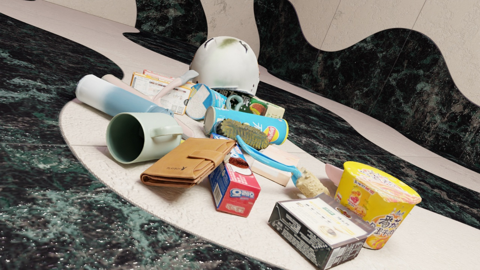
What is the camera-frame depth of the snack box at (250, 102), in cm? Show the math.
Opposite edges: (214, 90), (284, 109)
True size parallel to the image plane: about 23.5 cm
Apparent size = sqrt((284 - 214)^2 + (109 - 90)^2) = 73 px
Focal length: about 340 px
Depth = focal length * true size / apparent size = 340 * 23.5 / 73 = 109.5 cm
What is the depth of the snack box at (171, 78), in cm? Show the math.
Opposite edges: (143, 71), (194, 84)
True size parallel to the image plane: about 14.8 cm
Apparent size = sqrt((194 - 143)^2 + (84 - 71)^2) = 53 px
Depth = focal length * true size / apparent size = 340 * 14.8 / 53 = 94.9 cm
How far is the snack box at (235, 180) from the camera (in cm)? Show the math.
Opposite edges: (220, 163), (248, 216)
True size parallel to the image plane: about 10.6 cm
Apparent size = sqrt((248 - 220)^2 + (216 - 163)^2) = 60 px
Depth = focal length * true size / apparent size = 340 * 10.6 / 60 = 60.1 cm
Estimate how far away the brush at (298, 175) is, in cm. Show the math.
Opposite edges: (238, 135), (319, 194)
True size parallel to the image plane: about 18.3 cm
Apparent size = sqrt((319 - 238)^2 + (194 - 135)^2) = 100 px
Depth = focal length * true size / apparent size = 340 * 18.3 / 100 = 62.2 cm
